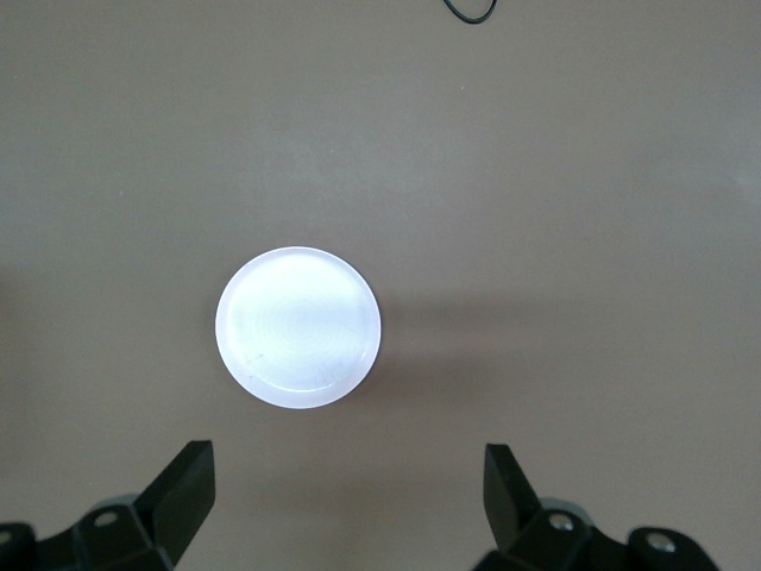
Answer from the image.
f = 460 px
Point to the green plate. not in view
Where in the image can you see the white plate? [299, 327]
